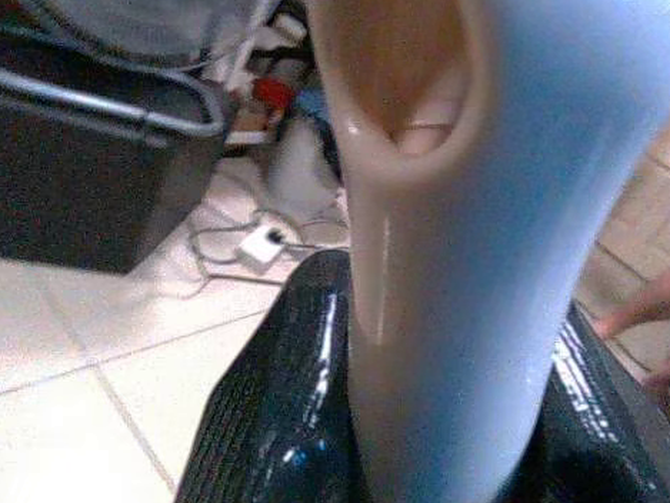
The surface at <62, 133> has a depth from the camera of 861 millimeters.
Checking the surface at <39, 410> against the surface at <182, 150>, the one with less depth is the surface at <39, 410>.
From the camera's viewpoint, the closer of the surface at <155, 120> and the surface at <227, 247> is the surface at <155, 120>.
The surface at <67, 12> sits 821 millimeters from the camera.
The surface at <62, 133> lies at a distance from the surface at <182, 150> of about 177 millimeters.
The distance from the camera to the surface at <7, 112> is 824 millimeters.
